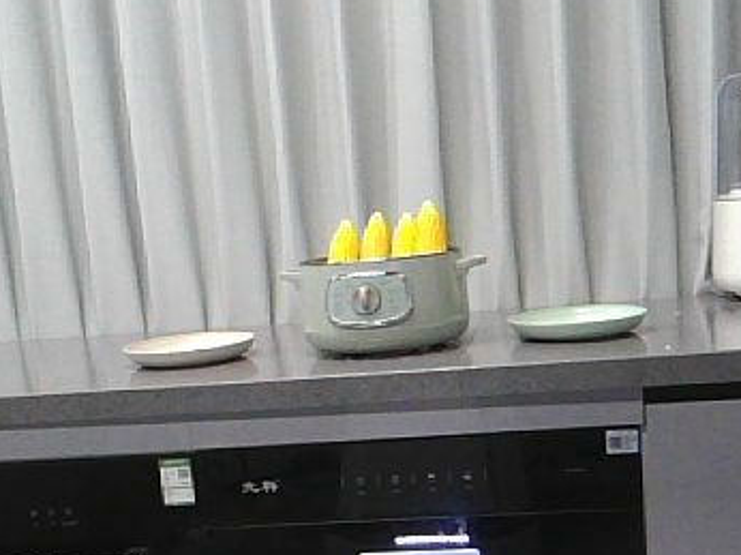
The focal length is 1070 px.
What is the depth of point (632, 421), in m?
1.34
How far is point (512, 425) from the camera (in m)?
1.36
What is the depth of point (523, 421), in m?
1.35
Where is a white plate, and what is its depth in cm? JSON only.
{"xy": [193, 348], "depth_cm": 153.8}
